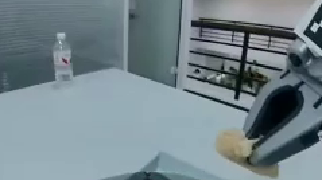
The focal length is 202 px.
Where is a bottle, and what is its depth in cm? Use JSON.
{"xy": [64, 56], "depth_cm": 71.7}
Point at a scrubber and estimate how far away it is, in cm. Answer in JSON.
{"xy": [235, 148], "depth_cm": 19.1}
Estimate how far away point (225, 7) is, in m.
3.08
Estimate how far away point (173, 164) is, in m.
0.37
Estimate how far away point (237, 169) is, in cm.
35.6
